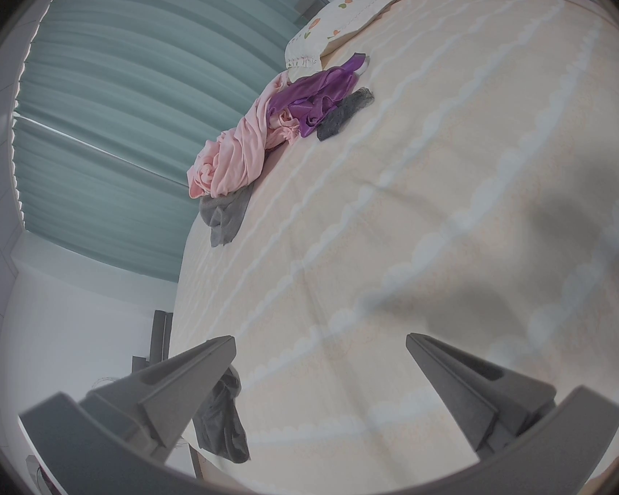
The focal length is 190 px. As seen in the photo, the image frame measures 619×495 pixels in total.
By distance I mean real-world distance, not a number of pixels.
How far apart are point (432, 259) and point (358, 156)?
0.437 feet

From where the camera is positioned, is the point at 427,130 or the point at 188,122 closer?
the point at 427,130

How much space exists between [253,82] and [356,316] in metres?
1.580

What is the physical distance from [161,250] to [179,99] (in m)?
1.712

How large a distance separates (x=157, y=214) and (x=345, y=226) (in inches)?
85.03

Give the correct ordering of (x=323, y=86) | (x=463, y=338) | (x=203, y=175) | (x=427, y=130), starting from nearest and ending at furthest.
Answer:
(x=463, y=338), (x=427, y=130), (x=323, y=86), (x=203, y=175)

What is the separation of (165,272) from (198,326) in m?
2.463

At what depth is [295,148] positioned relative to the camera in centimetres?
31.3

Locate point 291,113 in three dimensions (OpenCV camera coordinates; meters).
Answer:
(-0.035, -0.250, 0.306)

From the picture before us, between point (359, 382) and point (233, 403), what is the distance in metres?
0.246

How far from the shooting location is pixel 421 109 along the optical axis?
0.446ft

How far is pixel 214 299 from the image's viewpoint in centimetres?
40.2

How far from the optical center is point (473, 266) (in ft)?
0.283

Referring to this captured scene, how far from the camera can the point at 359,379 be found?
11.7 centimetres

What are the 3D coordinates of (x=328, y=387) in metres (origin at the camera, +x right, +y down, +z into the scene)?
(0.015, 0.115, 0.132)

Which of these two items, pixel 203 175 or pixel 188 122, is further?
pixel 188 122

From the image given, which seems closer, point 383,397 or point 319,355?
point 383,397

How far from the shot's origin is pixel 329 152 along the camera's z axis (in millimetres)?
227

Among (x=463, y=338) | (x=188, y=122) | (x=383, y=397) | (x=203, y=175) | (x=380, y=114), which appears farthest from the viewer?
(x=188, y=122)

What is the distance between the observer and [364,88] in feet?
0.628

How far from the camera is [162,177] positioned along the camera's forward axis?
53.03 inches

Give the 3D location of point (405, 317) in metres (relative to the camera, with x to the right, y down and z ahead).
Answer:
(0.062, 0.045, 0.109)

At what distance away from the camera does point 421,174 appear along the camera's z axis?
0.412ft
